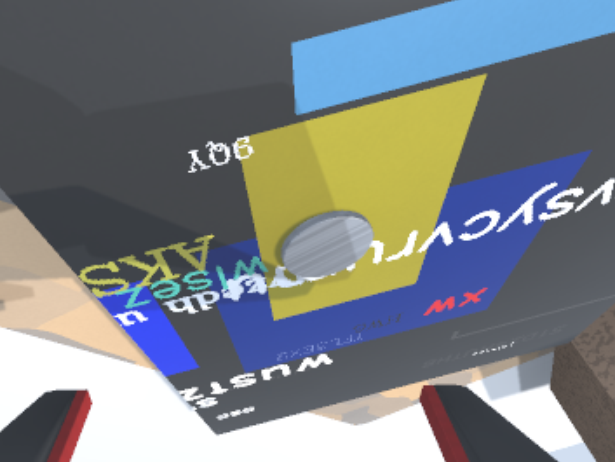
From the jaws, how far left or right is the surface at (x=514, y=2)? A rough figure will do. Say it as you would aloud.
right three centimetres
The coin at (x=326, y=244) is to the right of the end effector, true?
yes
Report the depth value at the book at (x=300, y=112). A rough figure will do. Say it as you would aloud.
six centimetres
